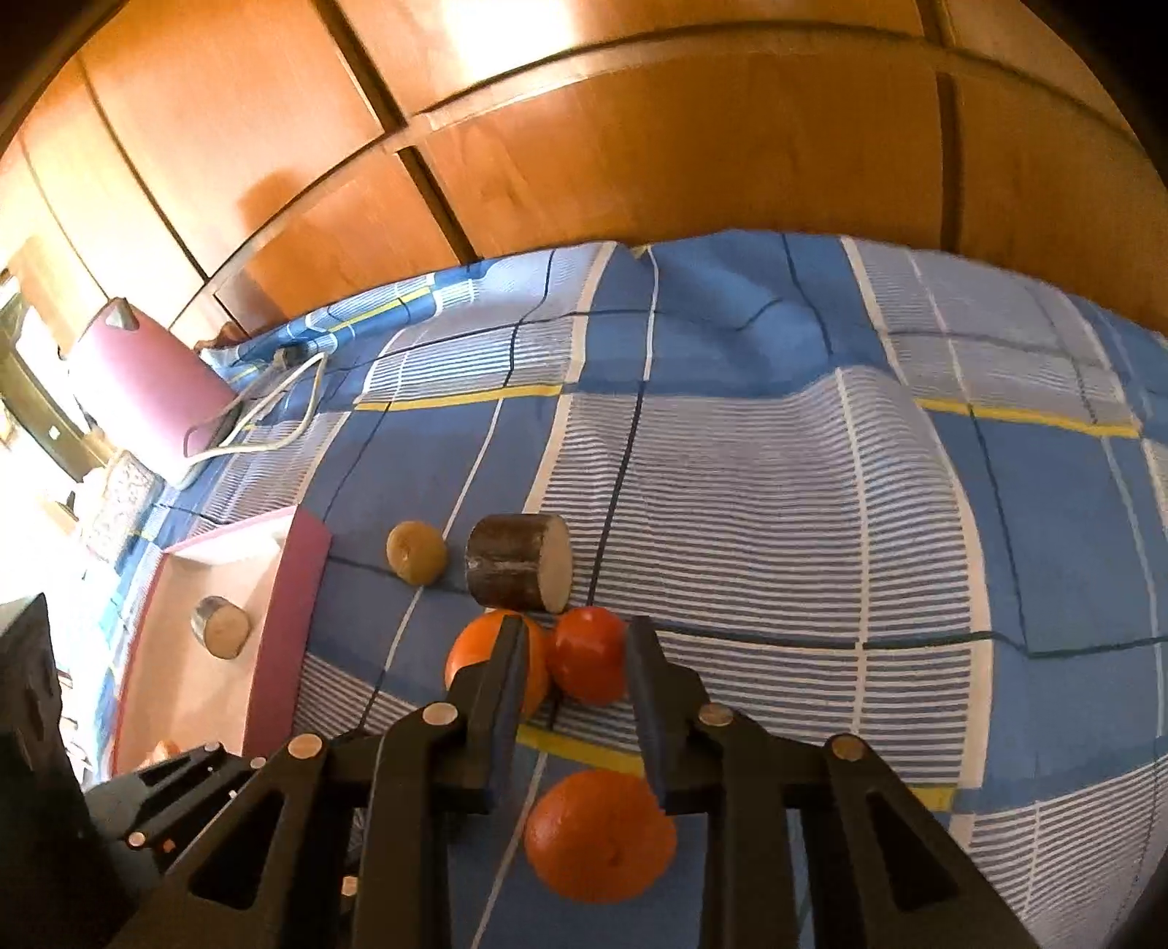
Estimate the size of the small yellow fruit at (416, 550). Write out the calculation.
Actual size ≈ 2.7 cm
Edge pixels: (416, 521), (416, 585)
Size in pixels = 585 − 521 = 64 px
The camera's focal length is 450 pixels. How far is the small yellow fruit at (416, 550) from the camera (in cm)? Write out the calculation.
Distance = focal length × actual size ÷ size in pixels = 450 × 2.7 ÷ 64 = 19.0 cm
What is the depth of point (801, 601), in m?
0.129
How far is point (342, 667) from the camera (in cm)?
17.3
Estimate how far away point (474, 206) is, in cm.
28.9
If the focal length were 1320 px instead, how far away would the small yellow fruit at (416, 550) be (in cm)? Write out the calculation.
Distance = focal length × actual size ÷ size in pixels = 1320 × 2.7 ÷ 64 = 55.7 cm
